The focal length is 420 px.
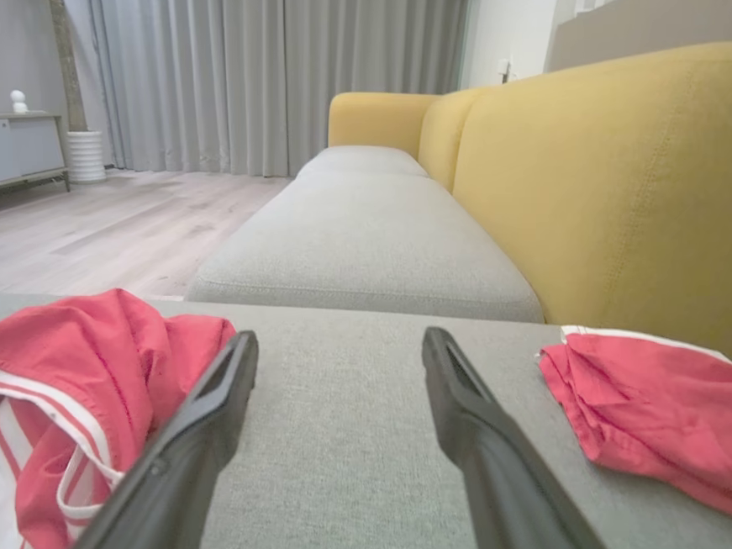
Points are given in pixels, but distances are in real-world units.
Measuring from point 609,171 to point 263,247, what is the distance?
0.509 m

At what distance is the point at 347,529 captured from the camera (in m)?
0.197

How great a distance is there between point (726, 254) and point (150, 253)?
1750 millimetres

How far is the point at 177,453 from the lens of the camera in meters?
0.067

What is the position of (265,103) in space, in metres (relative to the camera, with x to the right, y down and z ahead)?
(-0.835, -1.403, 3.480)

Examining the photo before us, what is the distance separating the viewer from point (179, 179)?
333.6 centimetres

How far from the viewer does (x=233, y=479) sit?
21.5cm

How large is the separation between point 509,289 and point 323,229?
0.341 m

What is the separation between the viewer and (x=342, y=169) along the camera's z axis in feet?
5.293

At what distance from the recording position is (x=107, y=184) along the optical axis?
2.985 metres

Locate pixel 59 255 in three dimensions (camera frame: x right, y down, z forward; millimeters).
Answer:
(-1238, -82, 1583)

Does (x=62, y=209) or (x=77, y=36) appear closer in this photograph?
(x=62, y=209)

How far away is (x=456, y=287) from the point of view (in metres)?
0.615

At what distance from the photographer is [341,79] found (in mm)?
3446

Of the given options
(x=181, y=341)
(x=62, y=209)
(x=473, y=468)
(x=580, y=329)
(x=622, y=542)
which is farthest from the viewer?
(x=62, y=209)

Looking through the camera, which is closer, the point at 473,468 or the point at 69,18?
the point at 473,468

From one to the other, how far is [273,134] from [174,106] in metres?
0.871

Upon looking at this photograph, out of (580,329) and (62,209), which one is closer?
(580,329)

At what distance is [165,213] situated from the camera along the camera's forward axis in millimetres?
2265

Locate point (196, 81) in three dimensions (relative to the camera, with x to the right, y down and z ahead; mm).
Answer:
(-1393, -1578, 3418)

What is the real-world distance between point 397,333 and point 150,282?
1.249 metres

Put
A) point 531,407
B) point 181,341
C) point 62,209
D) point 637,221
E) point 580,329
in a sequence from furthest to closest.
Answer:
1. point 62,209
2. point 637,221
3. point 580,329
4. point 531,407
5. point 181,341

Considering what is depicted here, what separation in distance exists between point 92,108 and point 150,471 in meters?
4.100
